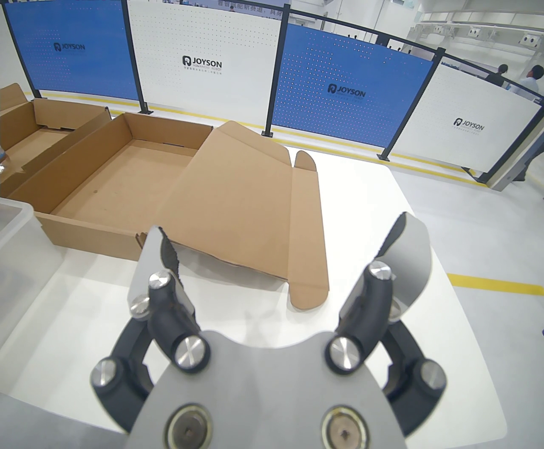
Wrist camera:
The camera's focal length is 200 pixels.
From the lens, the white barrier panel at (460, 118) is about 81 in away.
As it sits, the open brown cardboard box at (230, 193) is 3 in tall.
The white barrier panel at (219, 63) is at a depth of 79 in.
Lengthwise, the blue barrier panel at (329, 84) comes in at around 55 in.
